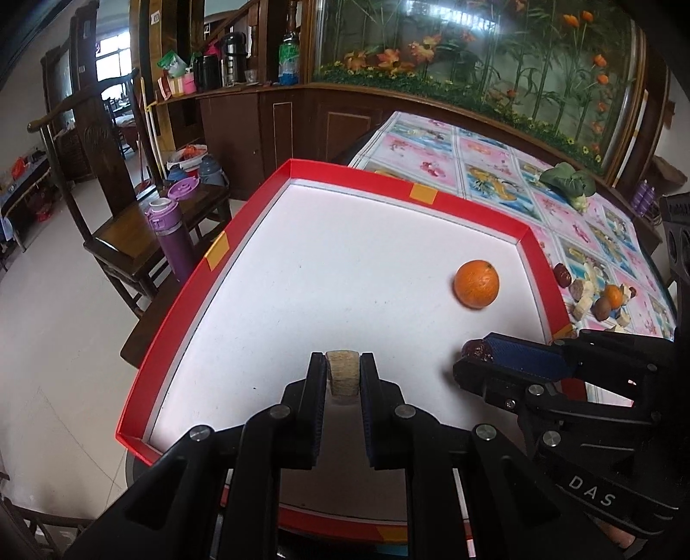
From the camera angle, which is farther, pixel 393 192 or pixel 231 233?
pixel 393 192

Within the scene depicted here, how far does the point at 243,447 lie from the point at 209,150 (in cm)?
175.7

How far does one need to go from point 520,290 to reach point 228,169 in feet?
5.464

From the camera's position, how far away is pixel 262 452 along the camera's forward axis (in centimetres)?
5.9

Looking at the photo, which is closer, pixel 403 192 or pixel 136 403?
pixel 136 403

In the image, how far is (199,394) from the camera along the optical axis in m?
0.119

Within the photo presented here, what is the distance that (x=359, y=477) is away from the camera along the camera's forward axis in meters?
0.105

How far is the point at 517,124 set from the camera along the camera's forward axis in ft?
3.029

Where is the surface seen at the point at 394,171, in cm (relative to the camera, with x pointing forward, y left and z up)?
(31.0, -6.7, 15.3)

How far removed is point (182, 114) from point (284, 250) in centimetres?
197.0

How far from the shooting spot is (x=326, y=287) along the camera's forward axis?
0.173 m

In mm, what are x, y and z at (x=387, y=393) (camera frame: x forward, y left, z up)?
(90, -16, -37)

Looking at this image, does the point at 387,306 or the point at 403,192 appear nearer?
the point at 387,306

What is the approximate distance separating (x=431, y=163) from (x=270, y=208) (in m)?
0.277

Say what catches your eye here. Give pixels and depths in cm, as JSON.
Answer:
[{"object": "pale tan chunk", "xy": [343, 376], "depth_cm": 11.3}, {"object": "red tray", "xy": [188, 304], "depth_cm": 13.3}]

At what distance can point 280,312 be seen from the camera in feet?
0.516

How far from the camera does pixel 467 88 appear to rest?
91.8cm

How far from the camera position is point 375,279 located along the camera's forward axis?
18.2 centimetres
